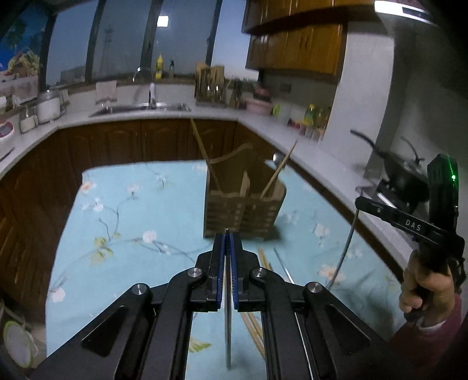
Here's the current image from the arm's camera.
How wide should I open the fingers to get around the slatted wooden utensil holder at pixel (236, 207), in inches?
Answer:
5.7 inches
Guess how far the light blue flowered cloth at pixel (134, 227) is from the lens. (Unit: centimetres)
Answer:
35.4 centimetres
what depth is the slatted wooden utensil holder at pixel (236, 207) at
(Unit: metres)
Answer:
0.328 metres
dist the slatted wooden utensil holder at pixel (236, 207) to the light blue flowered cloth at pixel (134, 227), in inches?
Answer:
8.9 inches
